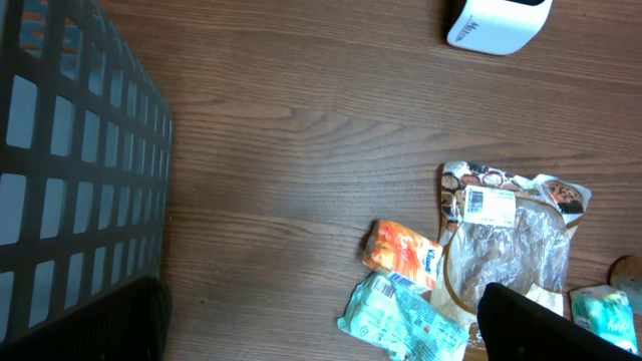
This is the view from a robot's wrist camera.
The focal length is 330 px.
fingertips to the teal packet at pixel x=391, y=319, full move in tool frame pls
Right: 0.073 m, down: 0.209 m and forward: 0.172 m
